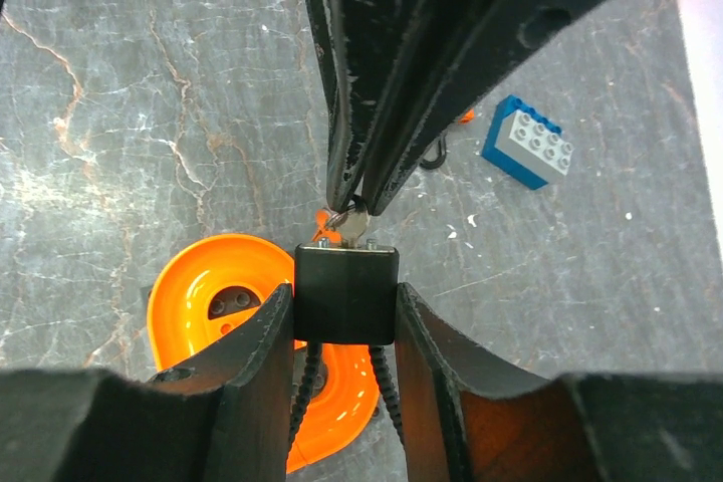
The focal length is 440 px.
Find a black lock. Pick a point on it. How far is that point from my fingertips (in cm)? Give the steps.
Where the fingertips would meet: at (346, 291), depth: about 15.0 cm
Black lock: at (345, 278), depth: about 13.7 cm
Ahead = object depth - fingertip depth = 13.7 - 15.0 = -1.3 cm
Right of the fingertips: about 0.0 cm
Down from the fingertips: about -0.5 cm
Straight-line distance = sqrt(ahead^2 + right^2 + down^2) = sqrt((-1.3)^2 + 0.0^2 + (-0.5)^2) = 1.4 cm
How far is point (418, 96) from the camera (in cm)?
9.5
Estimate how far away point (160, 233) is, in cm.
27.4
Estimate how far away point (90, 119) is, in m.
0.27
